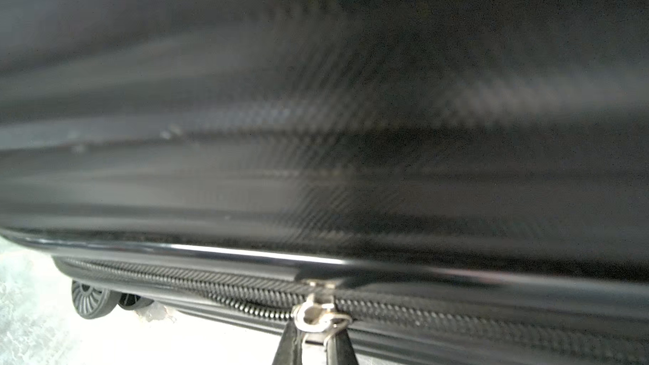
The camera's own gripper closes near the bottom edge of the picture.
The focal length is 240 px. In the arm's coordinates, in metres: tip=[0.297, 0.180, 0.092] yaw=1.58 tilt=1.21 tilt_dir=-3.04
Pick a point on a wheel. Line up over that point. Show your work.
Wheel: at (94, 302)
Where the gripper would land: (315, 342)
Gap right in the image: about -0.205 m
Gap up in the image: about 0.050 m
Image right, in the arm's axes = (cos(yaw), sin(yaw)) = (cos(1.58), sin(1.58)) = (-0.009, 1.000)
Image up, in the arm's axes = (-sin(yaw), cos(yaw)) = (-1.000, -0.009)
Move = gap right * image right + gap up * image up = -0.205 * (-0.009, 1.000) + 0.050 * (-1.000, -0.009) = (-0.048, -0.205) m
Goal = tip + move = (0.297, 0.180) + (-0.048, -0.205) = (0.249, -0.025) m
Length of the move = sqrt((-0.048)^2 + (-0.205)^2) = 0.211 m
Lined up before the move (within 0.02 m)? 0.211 >= 0.02, so no
